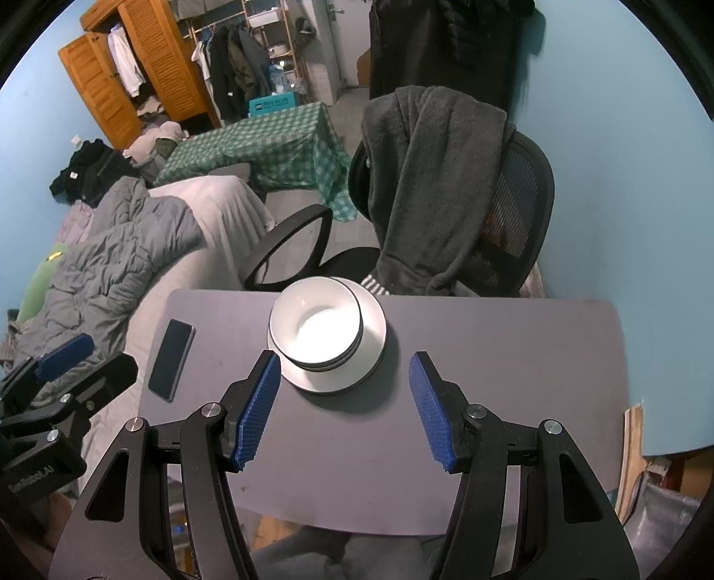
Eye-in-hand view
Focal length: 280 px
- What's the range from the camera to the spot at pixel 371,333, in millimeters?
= 367
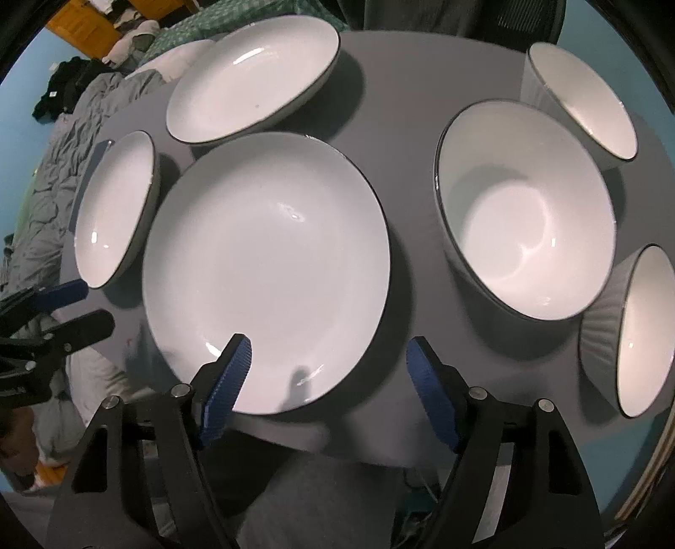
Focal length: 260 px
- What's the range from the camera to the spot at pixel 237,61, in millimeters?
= 195
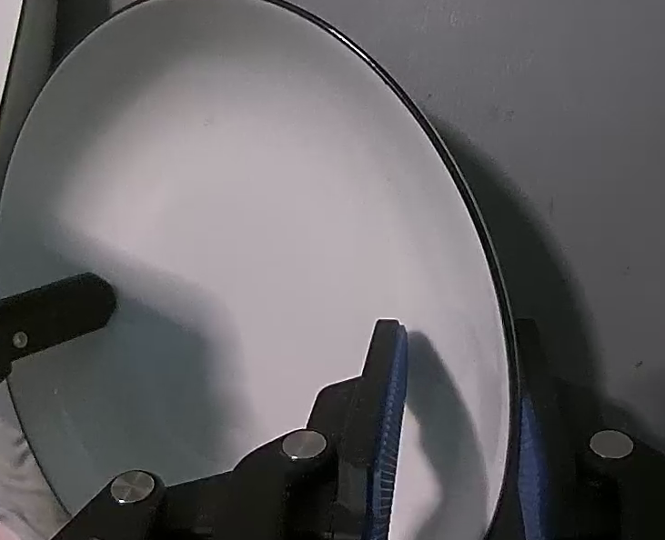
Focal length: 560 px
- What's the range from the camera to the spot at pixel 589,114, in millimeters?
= 112
